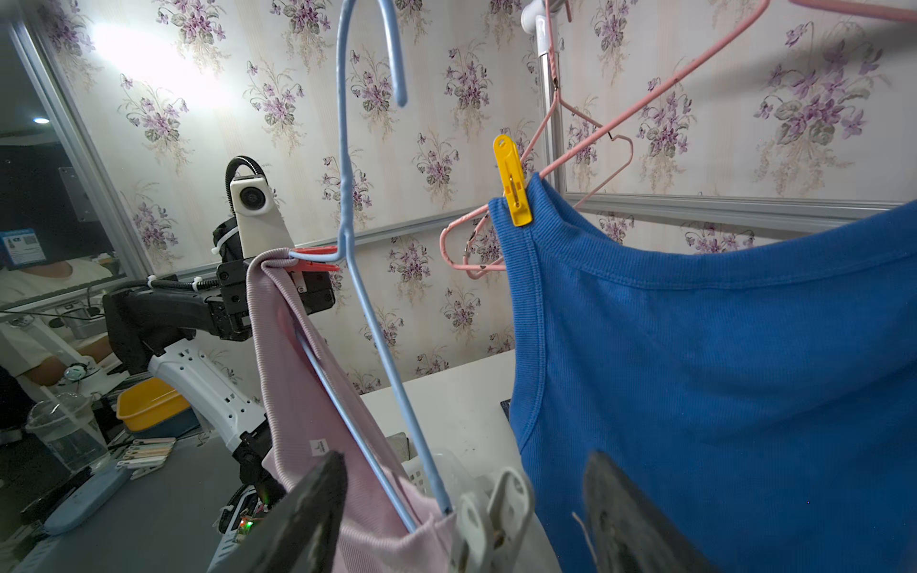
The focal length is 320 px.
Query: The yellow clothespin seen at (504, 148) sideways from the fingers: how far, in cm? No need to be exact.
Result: right by 3 cm
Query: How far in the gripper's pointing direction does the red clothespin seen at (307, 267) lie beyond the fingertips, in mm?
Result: approx. 198 mm
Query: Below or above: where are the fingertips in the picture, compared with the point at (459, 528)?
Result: above
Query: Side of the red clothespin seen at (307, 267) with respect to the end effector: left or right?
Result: left
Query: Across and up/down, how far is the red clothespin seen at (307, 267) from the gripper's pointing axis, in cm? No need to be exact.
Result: left by 14 cm, down by 3 cm
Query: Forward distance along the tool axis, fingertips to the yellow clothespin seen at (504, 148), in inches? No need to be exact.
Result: approx. 6 in
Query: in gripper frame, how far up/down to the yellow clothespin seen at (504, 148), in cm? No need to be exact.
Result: up by 7 cm
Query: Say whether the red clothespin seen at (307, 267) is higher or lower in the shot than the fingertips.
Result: higher
